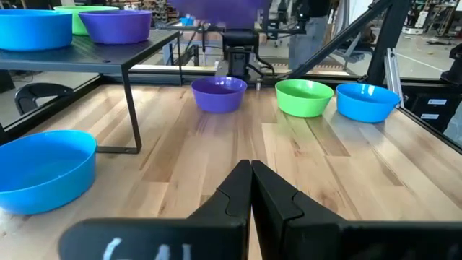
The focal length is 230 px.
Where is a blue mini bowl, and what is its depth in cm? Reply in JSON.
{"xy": [36, 29], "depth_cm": 32.1}
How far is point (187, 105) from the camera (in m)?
0.516
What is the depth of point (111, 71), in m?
0.291
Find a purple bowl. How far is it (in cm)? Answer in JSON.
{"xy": [118, 26], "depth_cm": 37.6}
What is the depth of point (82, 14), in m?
0.368
